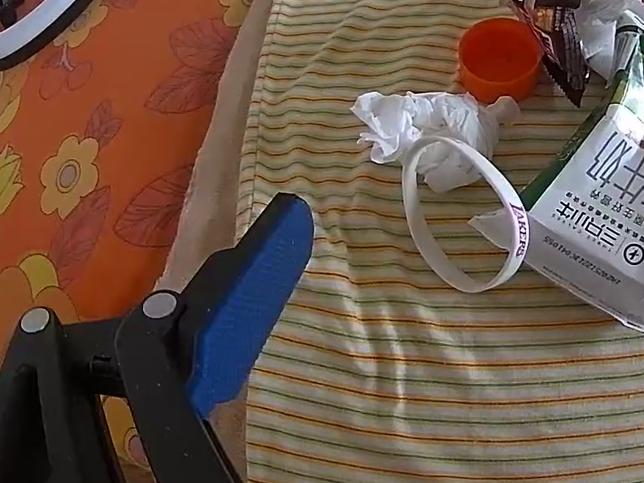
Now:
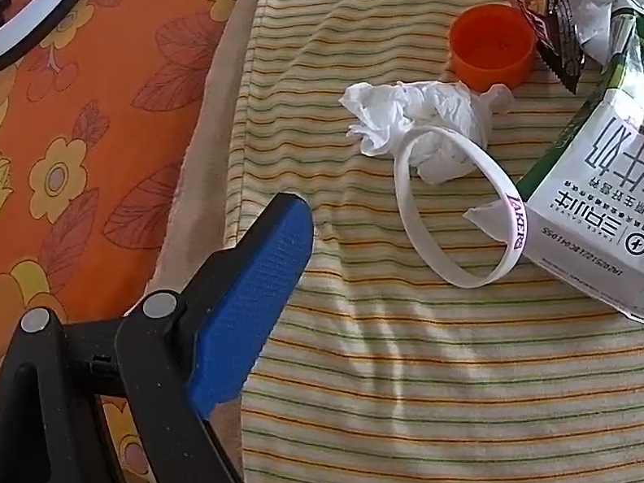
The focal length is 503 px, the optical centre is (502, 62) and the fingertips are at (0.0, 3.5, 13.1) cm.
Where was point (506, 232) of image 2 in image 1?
[509, 239]
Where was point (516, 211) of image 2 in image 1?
[519, 219]
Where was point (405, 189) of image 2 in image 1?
[412, 196]
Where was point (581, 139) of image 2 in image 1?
[584, 152]
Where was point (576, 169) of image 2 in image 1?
[577, 181]
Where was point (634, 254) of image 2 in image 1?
[632, 264]
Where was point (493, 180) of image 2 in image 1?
[497, 190]
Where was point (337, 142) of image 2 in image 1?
[347, 149]
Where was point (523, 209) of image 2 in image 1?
[525, 218]
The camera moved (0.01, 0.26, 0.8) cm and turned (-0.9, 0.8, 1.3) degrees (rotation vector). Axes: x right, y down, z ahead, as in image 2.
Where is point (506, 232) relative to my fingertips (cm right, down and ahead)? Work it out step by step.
Match in image 1: (509, 239)
Lens distortion: small
Corrected for the turn = (509, 239) rotated by (0.9, -0.8, -1.3) degrees = (506, 230)
Parallax in y = 230 - 232 = -2 px, too small to triangulate
Depth ≈ 19.6 cm
Right of the camera ≈ 0.2 cm
Down from the camera ≈ 6.9 cm
Offset = (right, down, depth) - fingertips = (0.2, 6.9, 19.6) - (0.0, 3.5, 13.1) = (0.2, 3.4, 6.5) cm
Between the fingers? no
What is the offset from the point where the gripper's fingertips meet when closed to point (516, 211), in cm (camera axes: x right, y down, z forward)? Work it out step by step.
Match in image 1: (519, 219)
Lens distortion: small
Corrected for the turn = (519, 219) rotated by (0.9, -0.8, -1.3) degrees = (515, 210)
Parallax in x = 515 - 516 = -1 px, too small to triangulate
Depth ≈ 18.9 cm
Right of the camera ≈ 0.6 cm
Down from the camera ≈ 5.8 cm
Offset = (right, down, depth) - fingertips = (0.6, 5.8, 18.9) - (0.0, 3.5, 13.1) = (0.6, 2.3, 5.8) cm
Between the fingers? no
